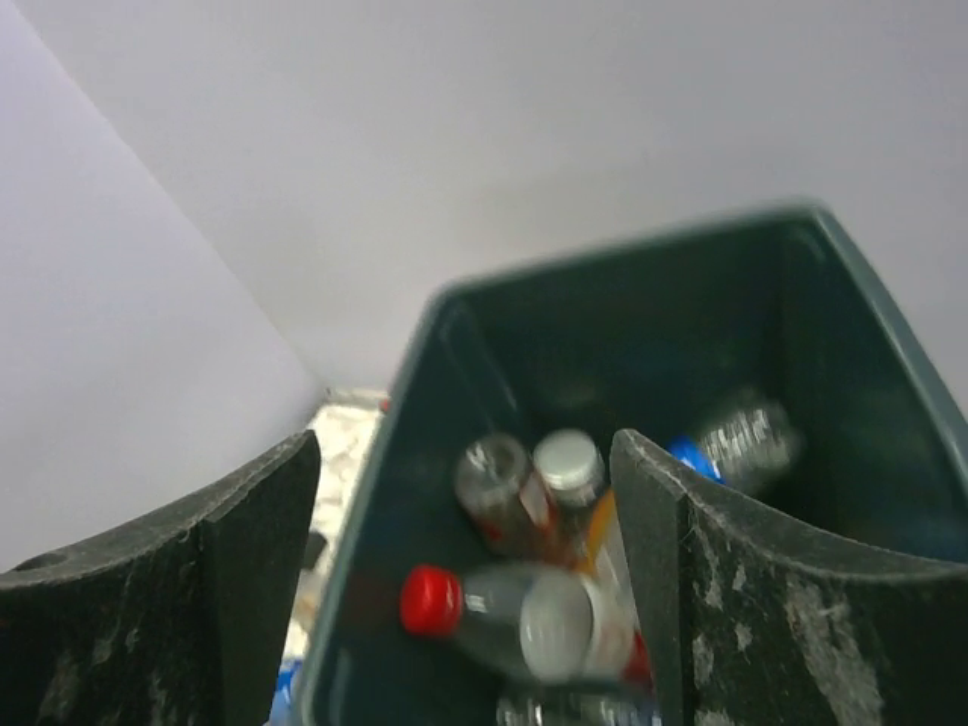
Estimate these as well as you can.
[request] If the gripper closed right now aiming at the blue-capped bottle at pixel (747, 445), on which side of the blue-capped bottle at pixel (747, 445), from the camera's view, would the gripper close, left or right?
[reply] Left.
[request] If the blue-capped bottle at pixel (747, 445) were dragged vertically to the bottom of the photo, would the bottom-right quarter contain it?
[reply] Yes.
